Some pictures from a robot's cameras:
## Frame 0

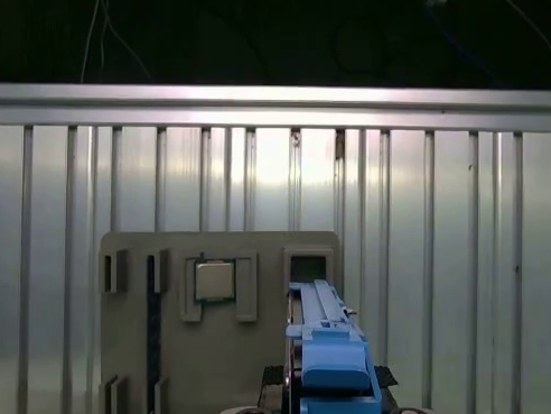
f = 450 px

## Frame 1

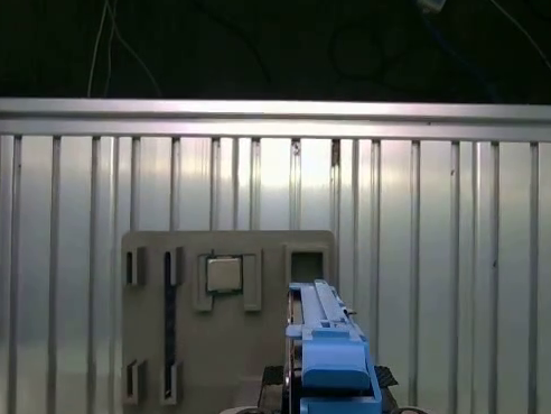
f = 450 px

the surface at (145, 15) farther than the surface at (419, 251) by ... 0.864 m
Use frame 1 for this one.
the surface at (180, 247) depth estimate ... 0.433 m
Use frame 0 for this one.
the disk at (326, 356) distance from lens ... 0.120 m
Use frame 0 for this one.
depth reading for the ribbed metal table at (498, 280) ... 0.388 m
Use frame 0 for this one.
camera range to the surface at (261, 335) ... 0.383 m
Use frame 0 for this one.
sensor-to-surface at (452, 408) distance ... 0.383 m
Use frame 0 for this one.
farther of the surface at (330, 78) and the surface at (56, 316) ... the surface at (330, 78)
